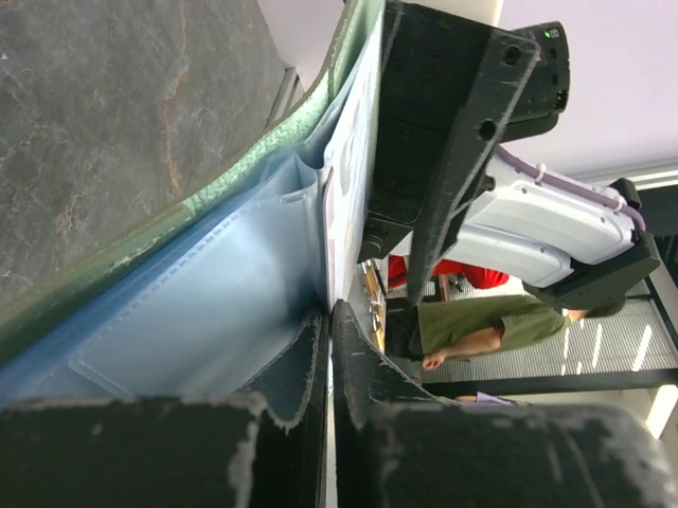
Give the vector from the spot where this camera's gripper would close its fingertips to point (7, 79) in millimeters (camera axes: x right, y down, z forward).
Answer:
(-158, -104, 70)

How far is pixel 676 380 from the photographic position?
383.2cm

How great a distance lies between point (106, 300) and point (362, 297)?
74.3cm

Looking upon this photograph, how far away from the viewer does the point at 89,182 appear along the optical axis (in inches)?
10.26

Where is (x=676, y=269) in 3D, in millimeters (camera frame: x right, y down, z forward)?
(3122, 142, 4215)

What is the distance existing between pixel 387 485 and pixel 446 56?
0.213 m

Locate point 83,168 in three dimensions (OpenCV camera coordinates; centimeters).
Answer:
(-14.5, -4.8, 25.8)

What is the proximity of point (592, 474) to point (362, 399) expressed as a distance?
0.047 m

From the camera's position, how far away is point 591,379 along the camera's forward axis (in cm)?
408.3

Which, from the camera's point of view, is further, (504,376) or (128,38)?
(504,376)

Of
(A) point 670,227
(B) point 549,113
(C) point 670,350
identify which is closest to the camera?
(B) point 549,113

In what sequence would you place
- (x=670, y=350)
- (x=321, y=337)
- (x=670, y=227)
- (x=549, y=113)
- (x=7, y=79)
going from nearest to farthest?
(x=321, y=337) < (x=7, y=79) < (x=549, y=113) < (x=670, y=227) < (x=670, y=350)

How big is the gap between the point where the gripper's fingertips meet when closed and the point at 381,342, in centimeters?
78.8

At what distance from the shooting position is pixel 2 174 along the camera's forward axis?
0.211 meters

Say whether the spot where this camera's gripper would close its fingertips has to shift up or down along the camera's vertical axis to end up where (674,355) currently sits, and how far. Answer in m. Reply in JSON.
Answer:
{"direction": "down", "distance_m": 0.852}

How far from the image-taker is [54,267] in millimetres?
231

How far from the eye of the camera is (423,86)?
0.216 m

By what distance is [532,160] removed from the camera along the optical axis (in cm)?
73.5

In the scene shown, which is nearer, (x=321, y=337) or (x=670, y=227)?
(x=321, y=337)

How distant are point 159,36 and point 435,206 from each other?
0.915ft

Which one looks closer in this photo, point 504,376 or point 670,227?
point 670,227

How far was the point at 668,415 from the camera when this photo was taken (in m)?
4.000

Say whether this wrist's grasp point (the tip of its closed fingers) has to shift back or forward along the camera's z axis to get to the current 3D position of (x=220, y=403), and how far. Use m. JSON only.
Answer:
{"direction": "back", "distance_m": 0.115}

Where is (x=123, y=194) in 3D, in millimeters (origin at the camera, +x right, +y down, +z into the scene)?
(-136, -38, 286)

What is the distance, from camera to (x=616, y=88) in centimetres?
63.6

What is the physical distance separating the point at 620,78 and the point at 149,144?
624 mm

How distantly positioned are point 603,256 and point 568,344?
4397 millimetres
